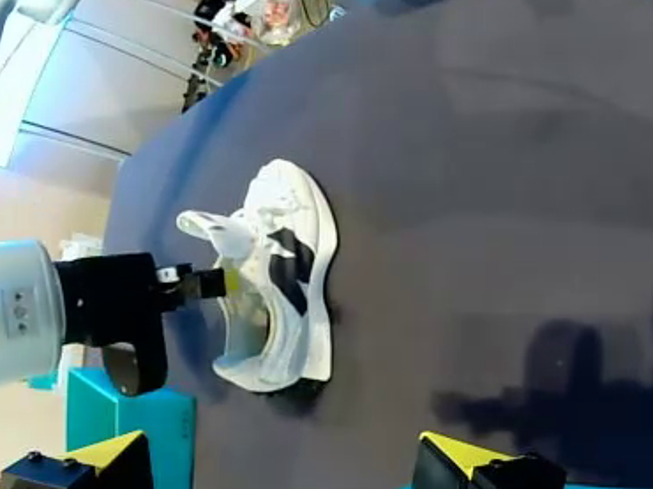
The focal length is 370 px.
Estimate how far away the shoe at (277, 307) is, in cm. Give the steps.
Physical size: about 22.0 cm
Edge pixels: (248, 191), (296, 381)
Apparent size = sqrt((296 - 248)^2 + (381 - 191)^2) = 196 px
Depth = focal length * physical size / apparent size = 370 * 22.0 / 196 = 41.5 cm
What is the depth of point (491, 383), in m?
0.287
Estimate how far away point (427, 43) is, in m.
0.371
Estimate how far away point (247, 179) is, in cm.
58.3
